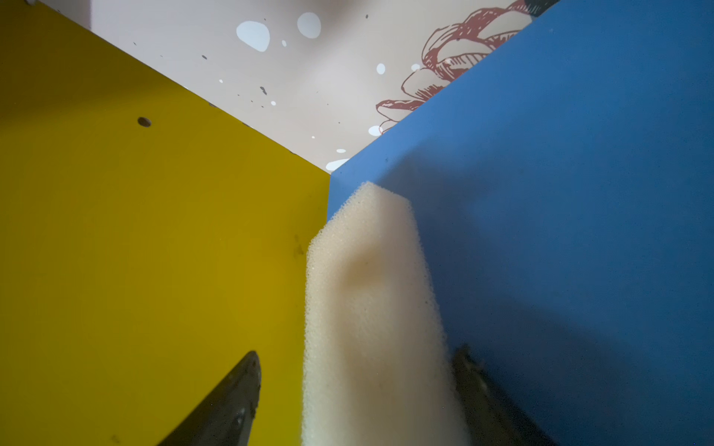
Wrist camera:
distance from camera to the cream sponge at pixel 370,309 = 0.11 m
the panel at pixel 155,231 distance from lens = 0.13 m
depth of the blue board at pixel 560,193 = 0.09 m
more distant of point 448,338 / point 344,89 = point 344,89
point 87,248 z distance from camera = 0.11 m
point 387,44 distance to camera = 0.26 m
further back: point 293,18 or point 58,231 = point 293,18
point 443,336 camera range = 0.11 m
